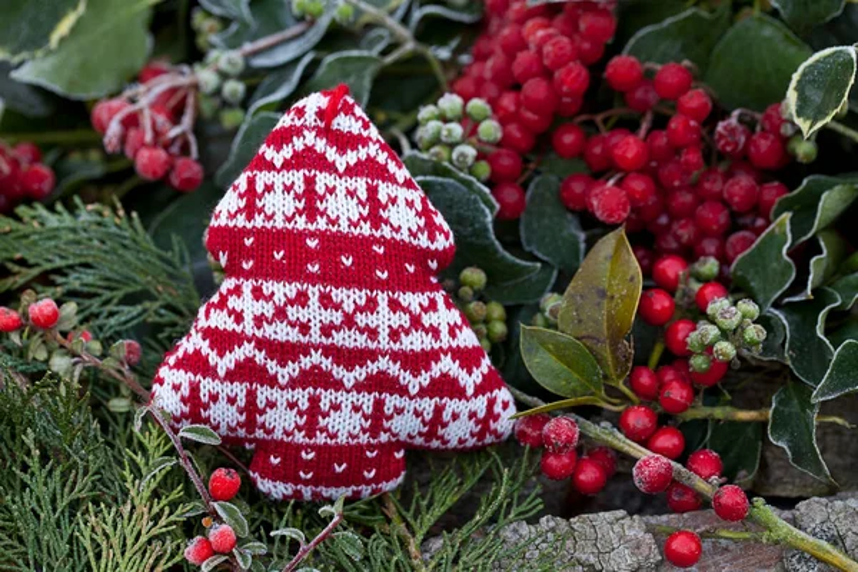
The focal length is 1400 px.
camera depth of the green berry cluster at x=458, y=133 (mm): 393
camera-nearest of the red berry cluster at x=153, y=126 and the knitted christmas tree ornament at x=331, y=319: knitted christmas tree ornament
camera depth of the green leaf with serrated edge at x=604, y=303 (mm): 363
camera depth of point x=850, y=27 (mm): 411
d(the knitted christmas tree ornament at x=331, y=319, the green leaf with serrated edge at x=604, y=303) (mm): 71
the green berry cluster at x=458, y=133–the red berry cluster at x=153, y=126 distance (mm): 109
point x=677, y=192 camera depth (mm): 398
